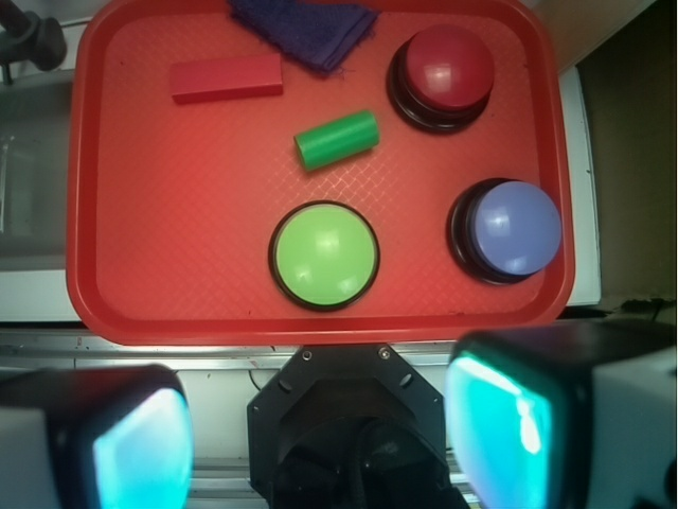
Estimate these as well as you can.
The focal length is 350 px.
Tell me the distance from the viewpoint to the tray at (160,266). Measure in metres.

Approximately 0.280 m

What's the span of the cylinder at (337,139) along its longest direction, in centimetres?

Approximately 6.3 cm

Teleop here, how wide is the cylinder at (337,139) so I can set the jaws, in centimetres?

Approximately 2.8 cm

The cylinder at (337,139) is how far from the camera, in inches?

Approximately 10.3 in

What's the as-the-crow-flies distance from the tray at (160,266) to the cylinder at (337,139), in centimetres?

Approximately 17.2 cm

